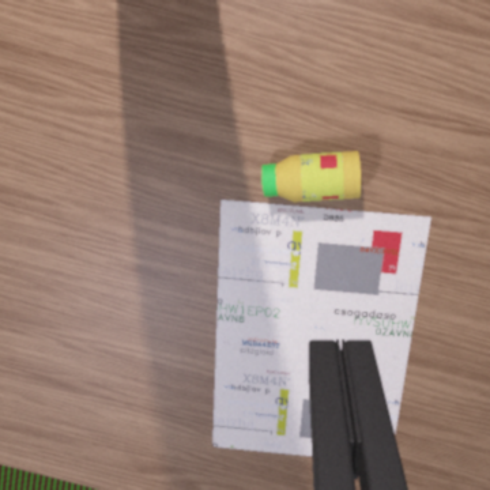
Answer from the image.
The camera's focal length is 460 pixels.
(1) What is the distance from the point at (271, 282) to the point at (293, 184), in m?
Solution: 0.121
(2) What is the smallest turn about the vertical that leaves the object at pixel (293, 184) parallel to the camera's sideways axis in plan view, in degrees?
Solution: 6
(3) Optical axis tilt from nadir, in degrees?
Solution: 18
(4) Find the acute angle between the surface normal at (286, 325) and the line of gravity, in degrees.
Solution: 0
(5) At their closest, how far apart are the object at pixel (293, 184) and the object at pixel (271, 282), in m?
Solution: 0.015
